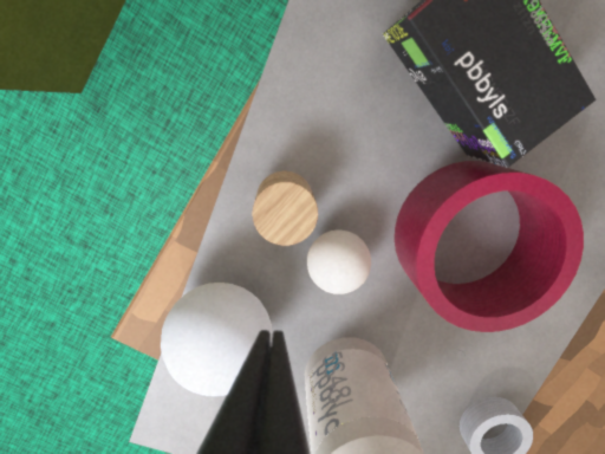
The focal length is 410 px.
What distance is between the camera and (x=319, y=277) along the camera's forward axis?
24.6 cm

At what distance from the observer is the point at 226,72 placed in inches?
34.59

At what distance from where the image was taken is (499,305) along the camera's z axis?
25.6 centimetres

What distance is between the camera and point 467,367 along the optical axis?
310mm

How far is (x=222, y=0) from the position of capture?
0.84m

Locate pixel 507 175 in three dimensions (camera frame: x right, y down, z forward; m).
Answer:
(0.109, -0.027, 0.220)

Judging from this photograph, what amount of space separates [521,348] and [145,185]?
83.4 cm

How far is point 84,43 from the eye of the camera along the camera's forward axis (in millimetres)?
772

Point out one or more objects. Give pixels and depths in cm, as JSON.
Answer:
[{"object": "bottle", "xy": [356, 402], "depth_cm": 23.3}, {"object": "box", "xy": [492, 72], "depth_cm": 20.2}, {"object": "cylinder", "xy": [285, 208], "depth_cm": 22.9}, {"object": "ball", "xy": [338, 261], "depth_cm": 24.0}]

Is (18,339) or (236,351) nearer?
(236,351)

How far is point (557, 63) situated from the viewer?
20.2 centimetres

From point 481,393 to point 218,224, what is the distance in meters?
0.24

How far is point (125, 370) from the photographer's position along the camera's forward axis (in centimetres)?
107.0

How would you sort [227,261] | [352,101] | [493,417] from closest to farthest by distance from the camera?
[352,101] → [227,261] → [493,417]

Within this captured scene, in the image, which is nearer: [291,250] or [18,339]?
[291,250]

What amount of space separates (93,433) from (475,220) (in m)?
1.22

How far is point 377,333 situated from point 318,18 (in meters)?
0.21

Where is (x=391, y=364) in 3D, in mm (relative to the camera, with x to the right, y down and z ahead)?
(66, 102, 306)
